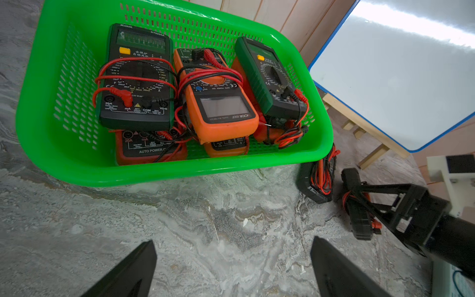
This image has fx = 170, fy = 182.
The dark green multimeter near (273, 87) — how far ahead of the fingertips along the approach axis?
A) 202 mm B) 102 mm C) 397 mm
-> A
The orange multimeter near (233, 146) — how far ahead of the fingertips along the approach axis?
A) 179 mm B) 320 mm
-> A
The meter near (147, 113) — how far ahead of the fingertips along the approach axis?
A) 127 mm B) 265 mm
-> A
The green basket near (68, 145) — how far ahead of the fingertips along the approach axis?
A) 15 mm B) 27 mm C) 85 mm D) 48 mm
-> C
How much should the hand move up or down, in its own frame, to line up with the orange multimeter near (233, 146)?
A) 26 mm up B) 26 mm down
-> B
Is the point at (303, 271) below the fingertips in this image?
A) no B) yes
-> B
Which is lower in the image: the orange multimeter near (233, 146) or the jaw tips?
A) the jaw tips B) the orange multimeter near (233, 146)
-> A
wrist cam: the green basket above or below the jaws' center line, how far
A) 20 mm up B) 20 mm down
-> A
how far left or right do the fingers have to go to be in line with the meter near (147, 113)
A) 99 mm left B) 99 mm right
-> A
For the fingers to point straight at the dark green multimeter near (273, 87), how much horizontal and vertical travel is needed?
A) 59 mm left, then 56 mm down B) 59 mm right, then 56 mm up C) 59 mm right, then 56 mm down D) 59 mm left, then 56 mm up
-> B
